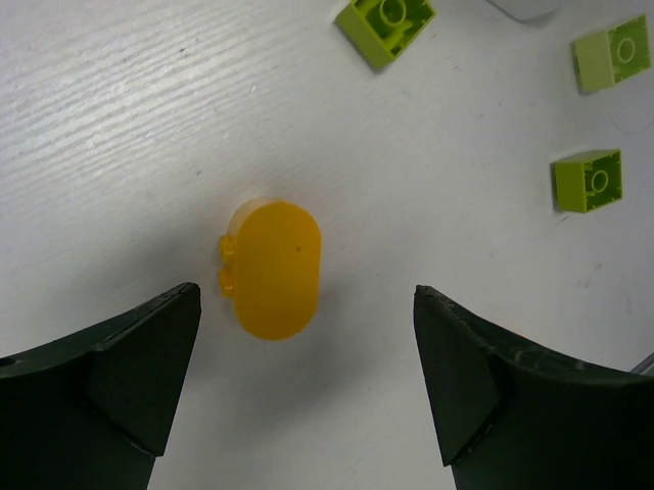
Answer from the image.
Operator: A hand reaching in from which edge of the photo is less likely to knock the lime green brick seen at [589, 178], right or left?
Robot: left
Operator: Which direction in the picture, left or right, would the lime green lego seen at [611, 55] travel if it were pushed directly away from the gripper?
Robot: right
